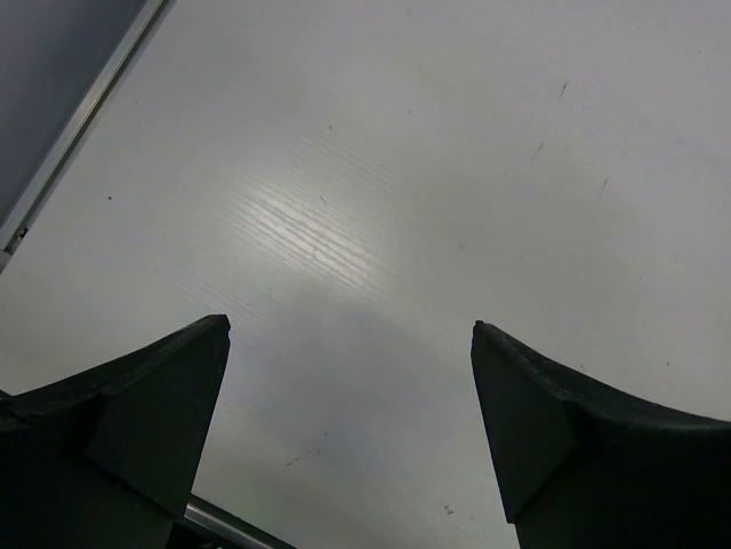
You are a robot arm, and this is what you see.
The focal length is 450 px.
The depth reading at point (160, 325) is thirteen inches.
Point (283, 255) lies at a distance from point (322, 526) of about eight inches.
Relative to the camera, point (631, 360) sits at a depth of fifteen inches.
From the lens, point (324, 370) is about fourteen inches away.
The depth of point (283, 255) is fourteen inches.
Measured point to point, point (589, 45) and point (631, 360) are eleven inches apart.
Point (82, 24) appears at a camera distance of thirteen inches.
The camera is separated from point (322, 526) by fourteen inches.
